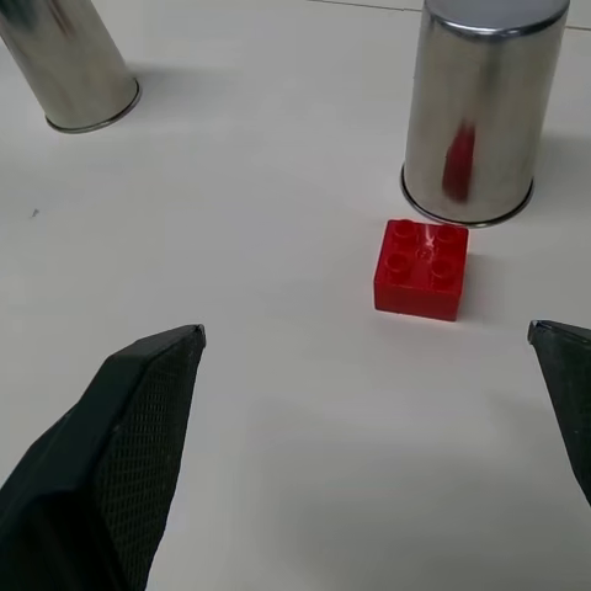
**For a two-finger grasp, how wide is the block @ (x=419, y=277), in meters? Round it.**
About 0.03 meters

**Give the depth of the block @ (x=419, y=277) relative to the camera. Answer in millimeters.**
About 180 millimeters

